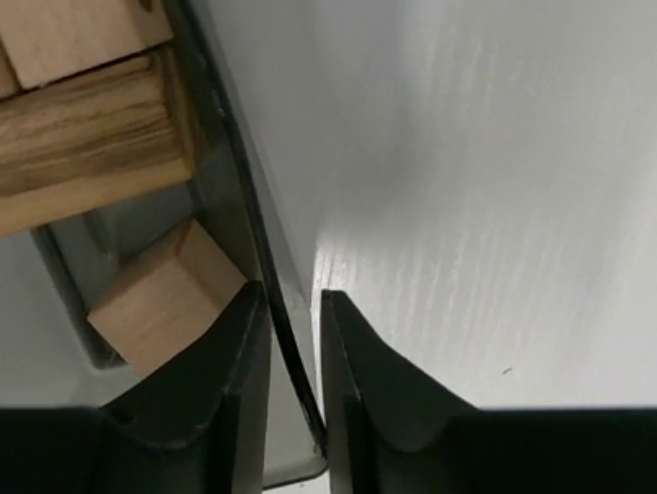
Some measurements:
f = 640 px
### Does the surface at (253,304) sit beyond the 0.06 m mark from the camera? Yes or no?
Yes

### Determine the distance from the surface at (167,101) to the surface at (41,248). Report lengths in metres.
Approx. 0.082 m

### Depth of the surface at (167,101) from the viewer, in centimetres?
Approx. 12.7 cm

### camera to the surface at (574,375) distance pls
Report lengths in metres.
Approx. 0.206 m

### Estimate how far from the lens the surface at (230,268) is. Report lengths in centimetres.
Approx. 17.9 cm

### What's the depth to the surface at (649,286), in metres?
Approx. 0.195 m

